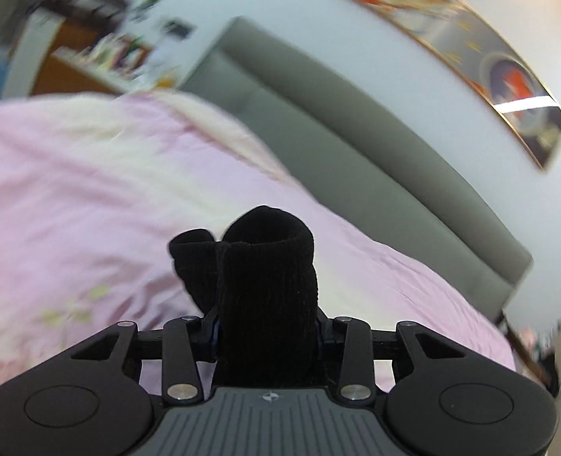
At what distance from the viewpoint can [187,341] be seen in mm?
83

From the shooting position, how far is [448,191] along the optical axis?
1.172m

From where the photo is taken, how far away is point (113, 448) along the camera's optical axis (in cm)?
3.6

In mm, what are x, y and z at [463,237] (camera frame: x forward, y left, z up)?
(1177, -857, -40)

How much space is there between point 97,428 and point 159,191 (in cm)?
47.7

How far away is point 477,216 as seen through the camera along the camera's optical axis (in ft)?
3.835

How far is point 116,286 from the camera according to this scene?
27.0cm

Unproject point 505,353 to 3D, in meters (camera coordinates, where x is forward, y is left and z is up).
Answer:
(0.827, -0.909, -0.493)

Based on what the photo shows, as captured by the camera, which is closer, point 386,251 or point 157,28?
point 386,251

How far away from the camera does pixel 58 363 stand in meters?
0.055

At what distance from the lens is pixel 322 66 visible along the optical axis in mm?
1197

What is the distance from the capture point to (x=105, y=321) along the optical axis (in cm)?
23.0

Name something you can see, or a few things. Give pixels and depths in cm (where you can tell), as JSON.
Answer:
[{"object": "grey padded headboard", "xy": [347, 107], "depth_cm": 118.3}, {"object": "black pants", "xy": [268, 273]}, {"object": "pink duvet", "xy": [71, 194], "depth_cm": 32.4}, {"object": "cluttered shelf", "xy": [110, 52], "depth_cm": 113.1}]

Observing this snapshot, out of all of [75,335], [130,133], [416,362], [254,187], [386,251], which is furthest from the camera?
[386,251]

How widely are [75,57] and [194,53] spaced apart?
67.0cm

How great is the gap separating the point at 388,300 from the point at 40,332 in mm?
728

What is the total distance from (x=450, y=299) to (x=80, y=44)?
217.7cm

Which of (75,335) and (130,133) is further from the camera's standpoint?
(130,133)
